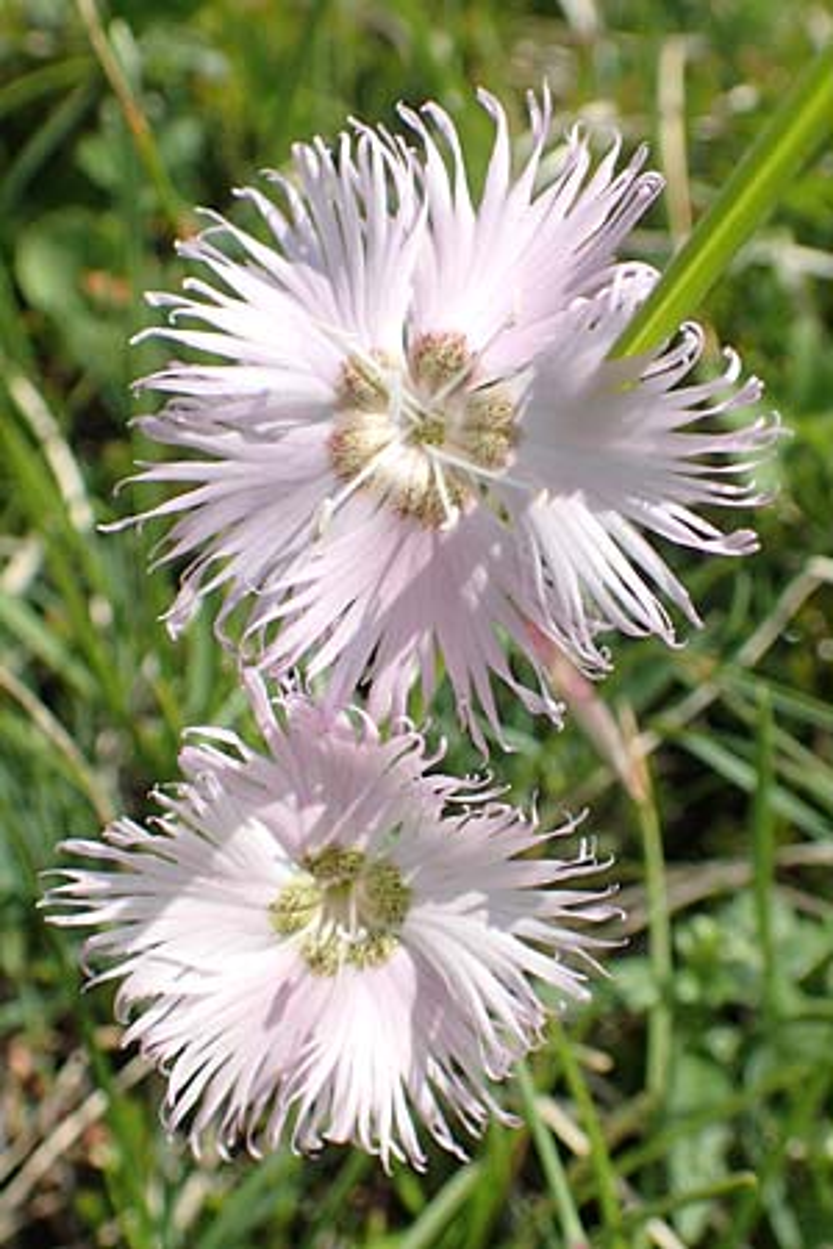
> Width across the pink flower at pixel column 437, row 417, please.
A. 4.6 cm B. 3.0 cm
B
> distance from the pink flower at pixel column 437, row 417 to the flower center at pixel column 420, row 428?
0.2 cm.
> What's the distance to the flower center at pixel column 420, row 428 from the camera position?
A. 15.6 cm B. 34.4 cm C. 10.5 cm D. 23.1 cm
A
